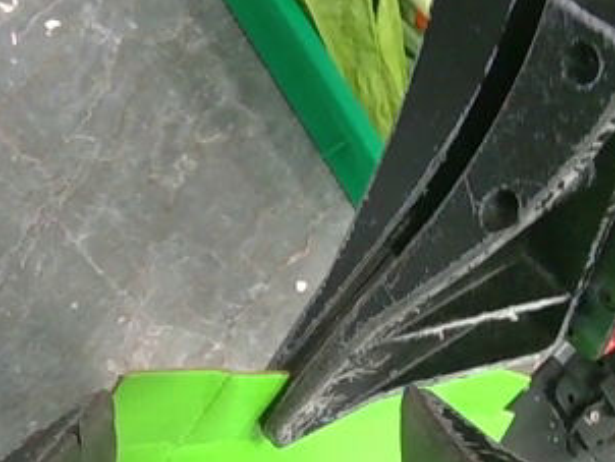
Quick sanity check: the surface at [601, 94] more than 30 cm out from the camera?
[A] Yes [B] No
B
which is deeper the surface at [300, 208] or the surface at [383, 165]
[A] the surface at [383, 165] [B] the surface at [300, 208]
B
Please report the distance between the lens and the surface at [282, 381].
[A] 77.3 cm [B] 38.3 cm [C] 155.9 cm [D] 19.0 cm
D
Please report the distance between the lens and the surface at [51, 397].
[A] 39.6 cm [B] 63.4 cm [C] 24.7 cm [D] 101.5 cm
A
